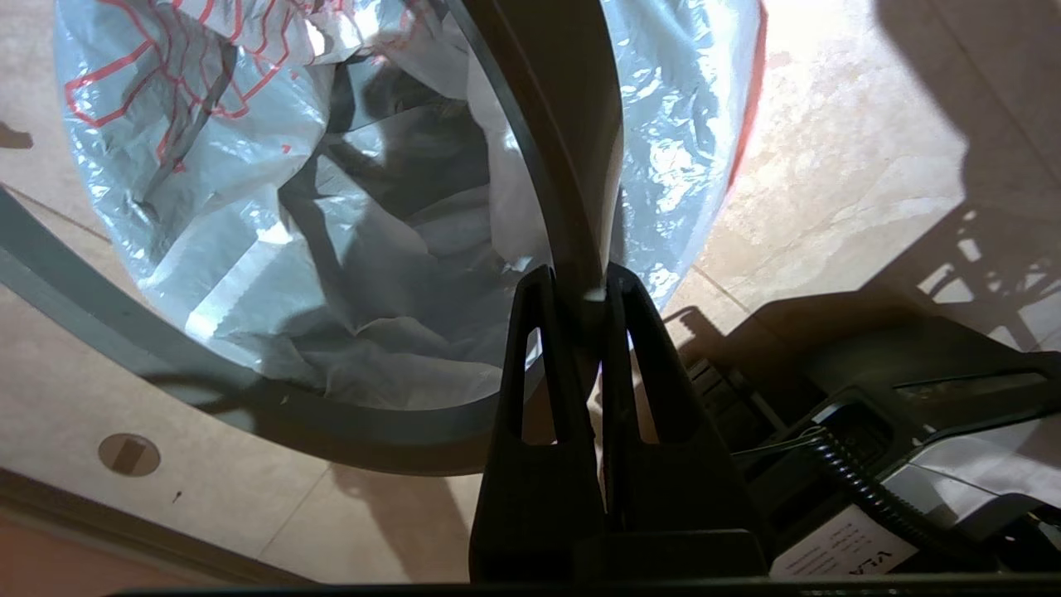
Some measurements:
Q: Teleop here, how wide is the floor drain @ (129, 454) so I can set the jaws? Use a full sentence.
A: Width-wise, the floor drain @ (129, 454) comes in at 6.3 cm.
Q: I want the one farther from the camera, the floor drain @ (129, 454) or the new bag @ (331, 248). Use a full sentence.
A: Depth comparison of the floor drain @ (129, 454) and the new bag @ (331, 248): the farther is the floor drain.
